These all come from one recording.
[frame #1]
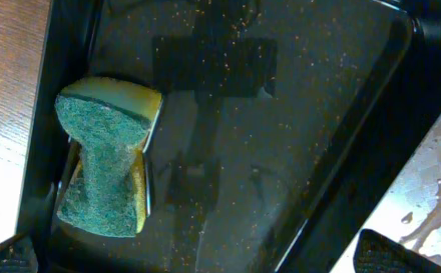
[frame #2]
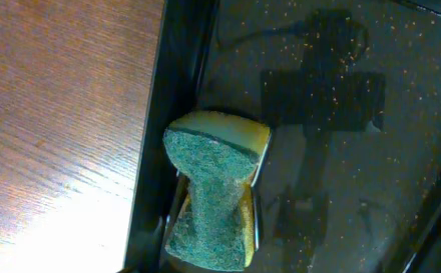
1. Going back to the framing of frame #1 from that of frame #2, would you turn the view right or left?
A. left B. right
B
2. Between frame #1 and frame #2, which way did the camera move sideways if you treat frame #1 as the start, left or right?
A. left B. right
A
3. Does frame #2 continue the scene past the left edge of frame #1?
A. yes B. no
A
